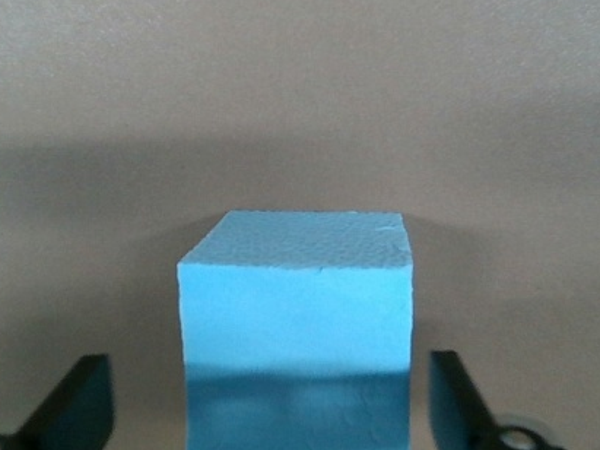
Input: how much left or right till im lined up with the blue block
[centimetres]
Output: 0.7 centimeters to the right
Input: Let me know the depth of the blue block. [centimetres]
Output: 13.1 centimeters
